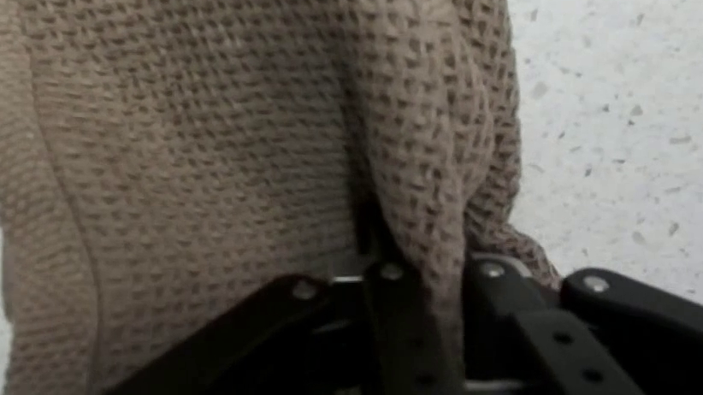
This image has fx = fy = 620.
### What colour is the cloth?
The cloth is brown.

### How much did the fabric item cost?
Can't tell from the photo.

### Between the counter located at [664, 135] and point [24, 203], what's closest to the camera?
point [24, 203]

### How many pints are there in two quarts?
Four pints

### Depth of point [168, 281] from the viewer in m?
0.154

### How far away does point [83, 383] sit from the point where this was shot in m?
0.148

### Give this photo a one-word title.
Textile

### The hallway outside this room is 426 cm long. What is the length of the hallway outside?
426 cm

### How long would a straight line from point [485, 198] to the counter located at [664, 135] be in m?
0.057

